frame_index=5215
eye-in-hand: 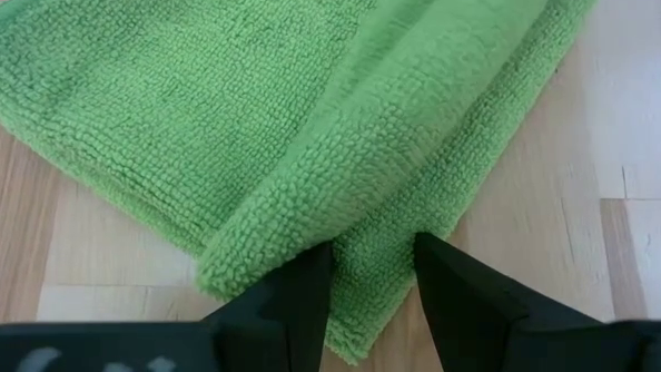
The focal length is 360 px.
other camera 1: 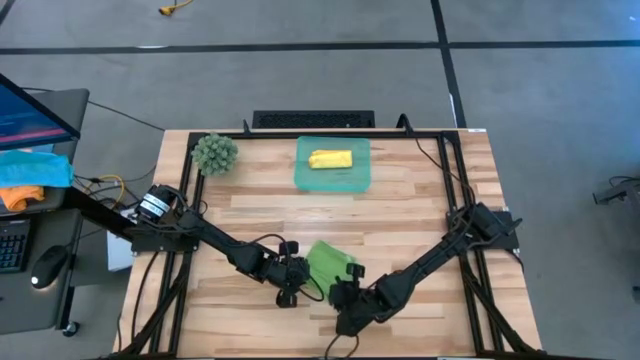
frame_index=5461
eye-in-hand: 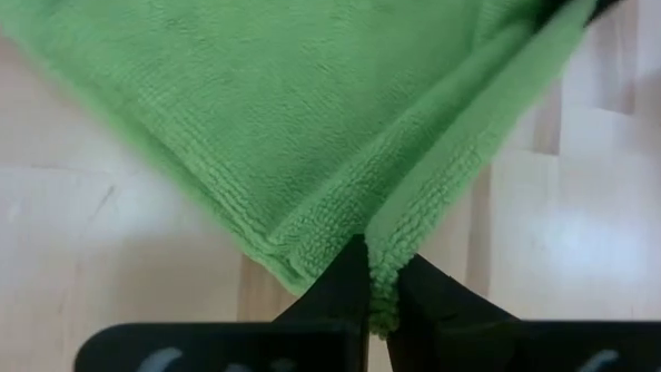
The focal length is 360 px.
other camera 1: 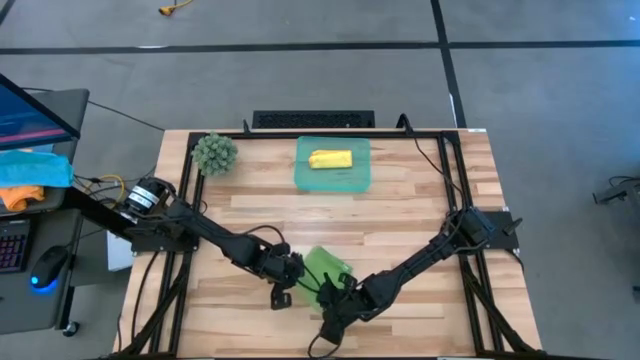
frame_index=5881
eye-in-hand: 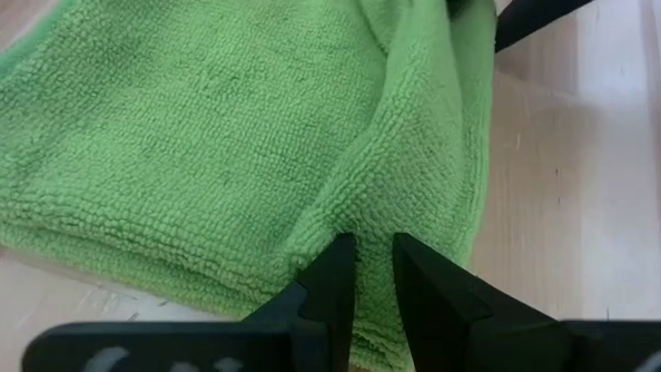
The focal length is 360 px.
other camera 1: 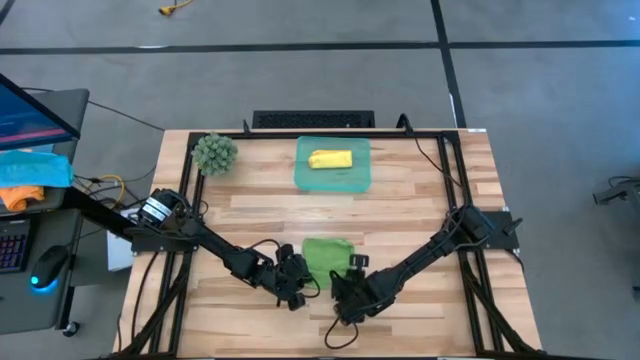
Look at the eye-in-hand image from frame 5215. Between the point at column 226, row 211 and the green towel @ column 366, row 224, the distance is forty-two millimetres.
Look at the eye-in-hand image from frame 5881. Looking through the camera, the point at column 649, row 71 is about one hundred seventy-six millimetres away.
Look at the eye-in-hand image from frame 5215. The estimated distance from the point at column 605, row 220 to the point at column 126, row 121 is one hundred fifty-six millimetres.
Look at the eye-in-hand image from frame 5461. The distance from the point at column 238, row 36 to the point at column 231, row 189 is sixty millimetres.
